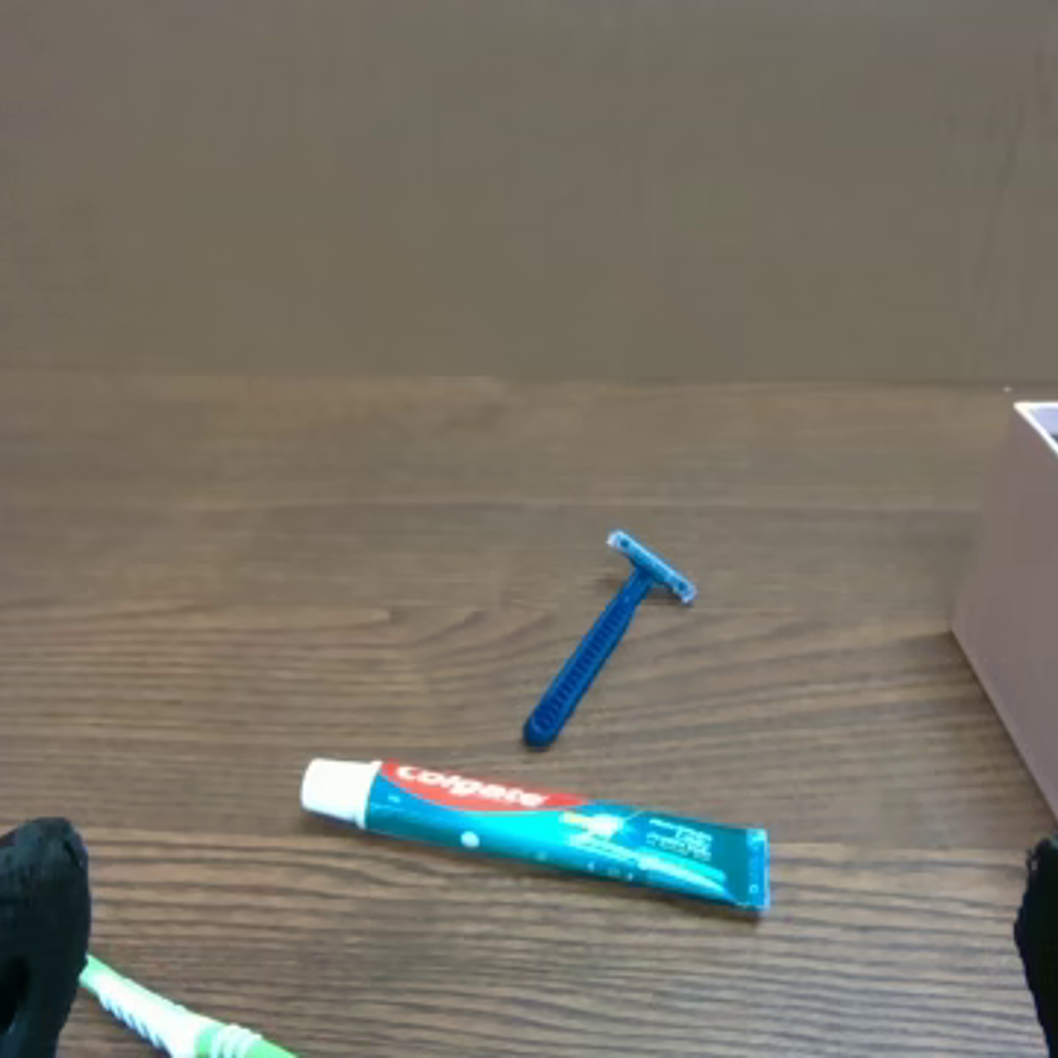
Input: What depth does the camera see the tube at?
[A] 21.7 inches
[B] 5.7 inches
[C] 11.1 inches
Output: C
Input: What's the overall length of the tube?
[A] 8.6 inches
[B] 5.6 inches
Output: B
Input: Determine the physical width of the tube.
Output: 0.8 inches
